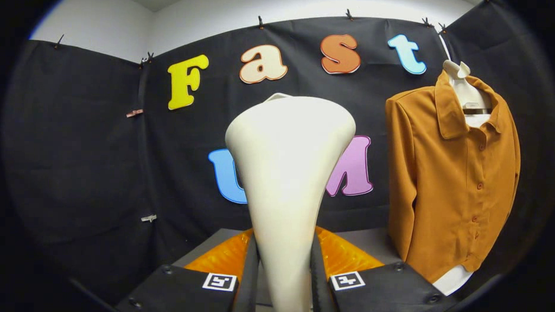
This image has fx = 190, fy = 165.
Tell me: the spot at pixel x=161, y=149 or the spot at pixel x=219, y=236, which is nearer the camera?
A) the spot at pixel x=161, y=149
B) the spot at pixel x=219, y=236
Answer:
B
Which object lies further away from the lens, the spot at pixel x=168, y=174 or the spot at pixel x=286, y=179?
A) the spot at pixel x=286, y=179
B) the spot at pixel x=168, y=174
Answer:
B
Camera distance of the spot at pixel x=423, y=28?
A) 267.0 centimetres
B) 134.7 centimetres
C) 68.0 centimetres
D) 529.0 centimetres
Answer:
C
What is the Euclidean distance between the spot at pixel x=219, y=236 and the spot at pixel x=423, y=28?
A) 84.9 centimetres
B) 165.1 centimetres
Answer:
B
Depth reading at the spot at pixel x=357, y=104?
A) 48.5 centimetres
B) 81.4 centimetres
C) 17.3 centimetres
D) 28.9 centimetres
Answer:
B
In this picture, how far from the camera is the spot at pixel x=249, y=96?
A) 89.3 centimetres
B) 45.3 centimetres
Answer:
A
